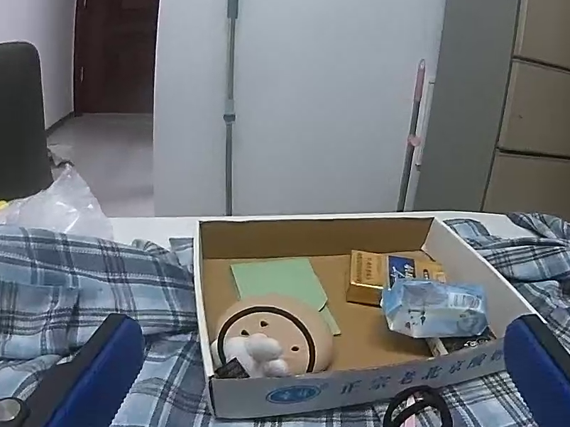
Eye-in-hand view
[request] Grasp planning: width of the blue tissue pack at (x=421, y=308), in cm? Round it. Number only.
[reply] 4
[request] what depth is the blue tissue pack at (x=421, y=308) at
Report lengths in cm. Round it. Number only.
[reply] 30
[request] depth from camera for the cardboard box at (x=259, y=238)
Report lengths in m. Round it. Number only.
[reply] 0.39
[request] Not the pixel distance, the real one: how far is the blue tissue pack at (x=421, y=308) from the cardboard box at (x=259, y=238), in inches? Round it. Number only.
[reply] 6
